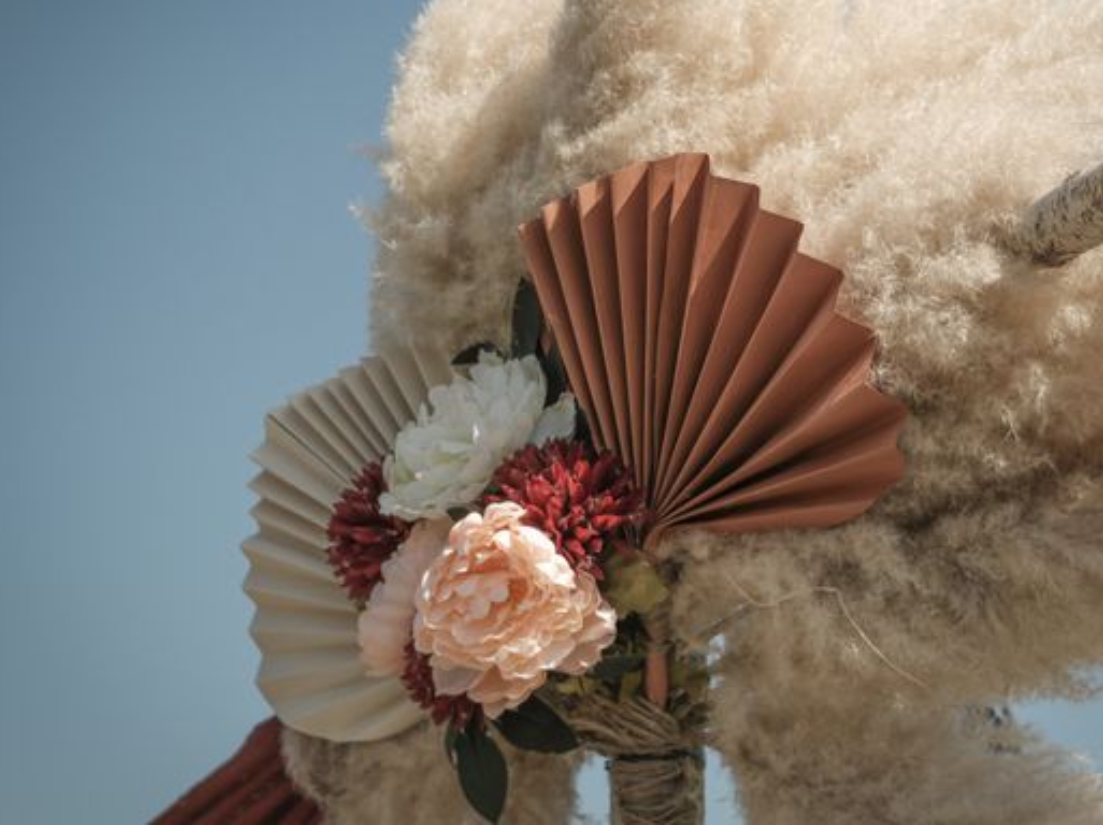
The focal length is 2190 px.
> Give me the depth of the white peony flower near (469,435). Answer in meters. Number only.
1.43
> Estimate how far from the lens the pink peony flower near (506,611) is. Answer in meters. Number only.
1.32
> What's the depth to the spot at pixel (570,404) (meters)? Number only.
1.44
> At what distance from the camera does the spot at pixel (908,168) appear (meters)? Number only.
1.36
> the depth at the spot at pixel (710,579) (meters)? Number only.
1.39
> Find the depth of the spot at pixel (869,585). Answer in meters. Number only.
1.33
> Checking: how far is the white peony flower near (469,435) from the pink peony flower near (506,611) (meters)? Number only.
0.15
